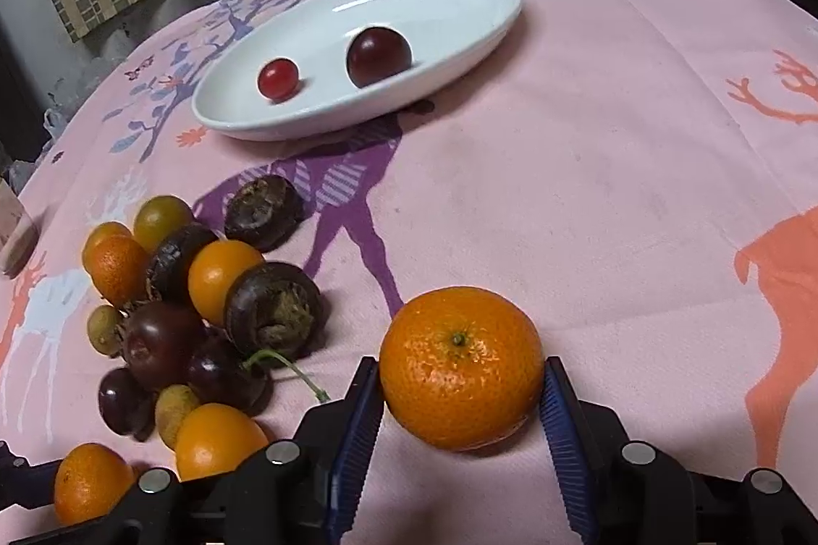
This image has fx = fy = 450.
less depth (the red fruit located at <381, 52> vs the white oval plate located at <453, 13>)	The red fruit.
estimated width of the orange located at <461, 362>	4.2 cm.
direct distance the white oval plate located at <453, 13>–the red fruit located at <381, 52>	12.3 cm.
